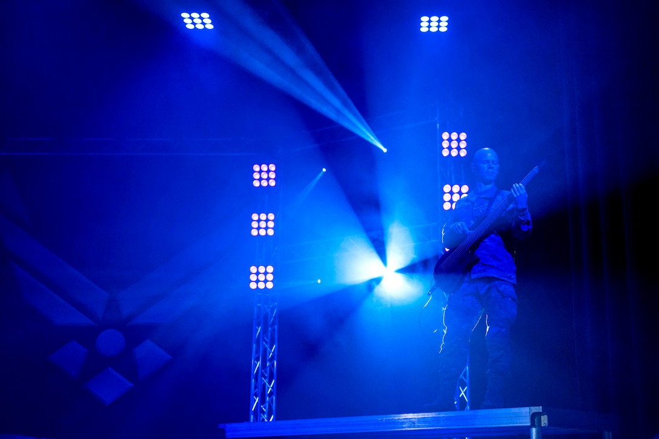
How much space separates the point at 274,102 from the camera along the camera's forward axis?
25.6ft

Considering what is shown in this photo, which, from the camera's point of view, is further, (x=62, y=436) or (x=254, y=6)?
(x=62, y=436)

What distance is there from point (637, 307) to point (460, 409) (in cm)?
225

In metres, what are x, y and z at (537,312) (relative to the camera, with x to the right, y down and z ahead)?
(1.60, 0.71, 4.90)

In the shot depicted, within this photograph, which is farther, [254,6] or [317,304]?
[317,304]

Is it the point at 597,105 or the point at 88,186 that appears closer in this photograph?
the point at 597,105

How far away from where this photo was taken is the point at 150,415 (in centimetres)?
828

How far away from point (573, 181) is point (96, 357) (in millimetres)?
6565

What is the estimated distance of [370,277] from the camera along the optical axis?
8453mm

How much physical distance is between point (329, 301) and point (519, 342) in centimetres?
409

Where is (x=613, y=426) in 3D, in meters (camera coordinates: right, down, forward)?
(1.46, 1.07, 3.29)

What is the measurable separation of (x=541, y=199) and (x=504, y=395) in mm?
2027

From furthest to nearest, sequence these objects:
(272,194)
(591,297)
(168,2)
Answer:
1. (272,194)
2. (168,2)
3. (591,297)

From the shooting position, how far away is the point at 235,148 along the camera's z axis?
26.6ft

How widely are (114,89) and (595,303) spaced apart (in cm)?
564

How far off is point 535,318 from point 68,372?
20.2ft

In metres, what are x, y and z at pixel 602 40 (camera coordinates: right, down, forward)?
(1.86, -1.22, 4.35)

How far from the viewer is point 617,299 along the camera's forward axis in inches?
158

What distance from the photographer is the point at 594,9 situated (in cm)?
445

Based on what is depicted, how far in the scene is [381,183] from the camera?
867cm

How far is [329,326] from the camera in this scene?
28.4 ft

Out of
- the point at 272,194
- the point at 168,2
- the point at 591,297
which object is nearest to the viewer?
the point at 591,297

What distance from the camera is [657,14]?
13.1 feet
